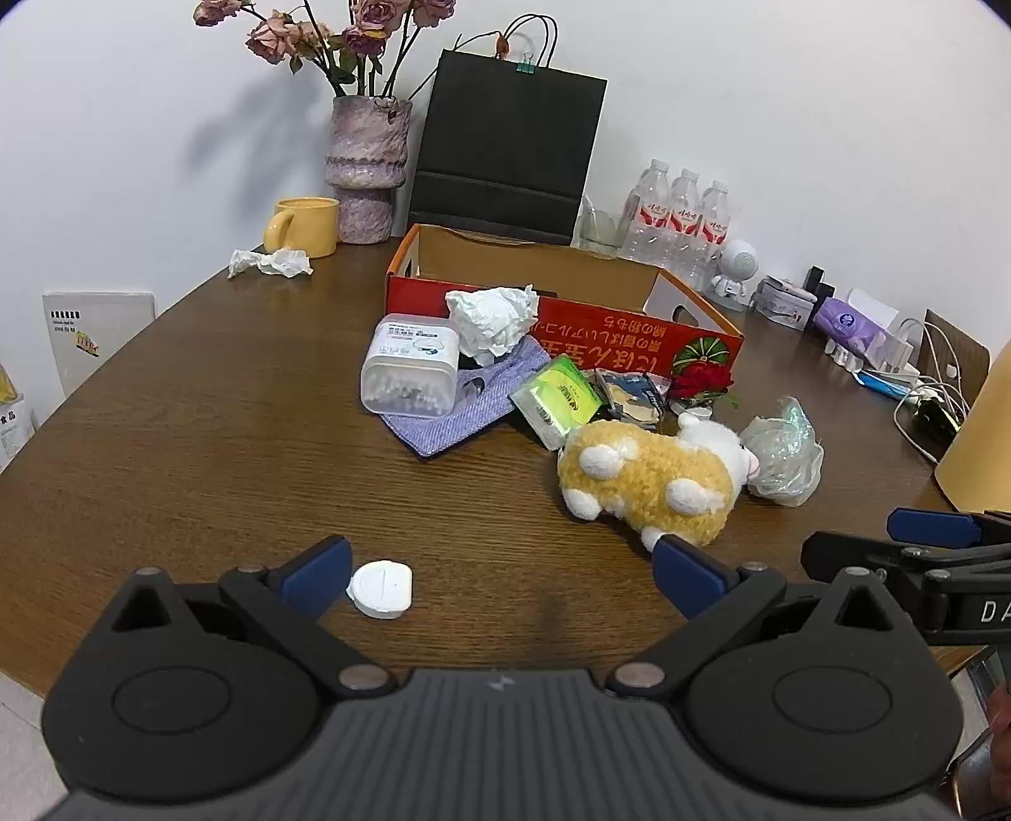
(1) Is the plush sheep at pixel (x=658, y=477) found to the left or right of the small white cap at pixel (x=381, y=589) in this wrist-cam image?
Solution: Right
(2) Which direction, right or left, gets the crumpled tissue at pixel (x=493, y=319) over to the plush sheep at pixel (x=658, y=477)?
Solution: Right
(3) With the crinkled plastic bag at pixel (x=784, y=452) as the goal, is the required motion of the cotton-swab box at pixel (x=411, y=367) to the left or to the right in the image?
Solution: Right
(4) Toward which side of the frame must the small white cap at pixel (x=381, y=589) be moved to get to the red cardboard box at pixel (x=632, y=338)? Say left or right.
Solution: Right
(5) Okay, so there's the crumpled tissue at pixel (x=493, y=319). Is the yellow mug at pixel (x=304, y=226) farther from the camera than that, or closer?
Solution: Farther
